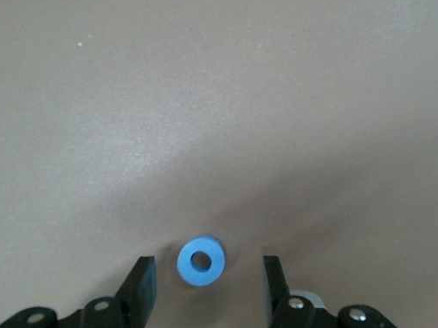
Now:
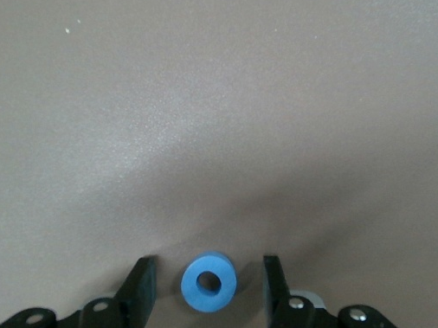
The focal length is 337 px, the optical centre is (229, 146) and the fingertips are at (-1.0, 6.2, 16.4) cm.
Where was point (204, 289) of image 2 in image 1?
[197, 266]
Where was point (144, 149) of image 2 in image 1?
[146, 146]
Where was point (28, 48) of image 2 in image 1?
[45, 58]
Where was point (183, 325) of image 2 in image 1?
[179, 298]
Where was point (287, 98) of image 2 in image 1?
[269, 104]
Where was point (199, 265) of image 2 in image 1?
[193, 246]
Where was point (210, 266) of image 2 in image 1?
[202, 246]
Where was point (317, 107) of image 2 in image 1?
[295, 112]
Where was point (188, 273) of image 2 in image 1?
[183, 252]
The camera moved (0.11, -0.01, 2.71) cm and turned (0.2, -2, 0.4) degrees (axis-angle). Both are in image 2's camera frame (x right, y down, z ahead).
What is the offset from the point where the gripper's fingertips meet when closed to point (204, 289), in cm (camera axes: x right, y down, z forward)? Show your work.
In image 1: (197, 266)
Lens distortion: small
Corrected for the turn = (197, 266) rotated by (-0.2, 2, -0.4) degrees = (210, 267)
Parallax in y = 267 - 289 = -22 px
Pixels from centre = 267 - 146 = 121 px
Depth = (focal length · move down - pixels from centre · move ahead) / parallax = (337 · (-0.01) - 121 · 2.71) / (-22) = (-3.37 - 327.91) / (-22) = -331.28 / (-22) = 15.1 cm
Right of the camera = (x - centre x) · depth / focal length = (204 - 229) · 15.1 / 337 = -1.1 cm
Down from the camera = (y - centre y) · depth / focal length = (289 - 146) · 15.1 / 337 = 6.4 cm
From the fingertips = (right, down, depth) - fingertips = (-1.1, 6.4, 15.1) - (-1.0, 6.2, 16.4) = (-0.1, 0.2, -1.3) cm
Between the fingers? yes
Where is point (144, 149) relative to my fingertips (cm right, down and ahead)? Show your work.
In image 1: (146, 146)
Lens distortion: small
Corrected for the turn = (146, 146) rotated by (-0.2, 2, -0.4) degrees = (158, 148)
Parallax in x = 158 - 144 = 14 px
Pixels from centre = 158 - 229 = -71 px
Depth = (focal length · move right - pixels from centre · move ahead) / parallax = (337 · 0.11 - (-71) · 2.71) / 14 = (37.07 - (-192.41)) / 14 = 229.48 / 14 = 16.4 cm
Right of the camera = (x - centre x) · depth / focal length = (144 - 229) · 16.4 / 337 = -4.1 cm
Down from the camera = (y - centre y) · depth / focal length = (149 - 146) · 16.4 / 337 = 0.1 cm
From the fingertips = (right, down, depth) - fingertips = (-4.1, 0.1, 16.4) - (-1.0, 6.2, 16.4) = (-3.1, -6.1, 0.0) cm
Between the fingers? no
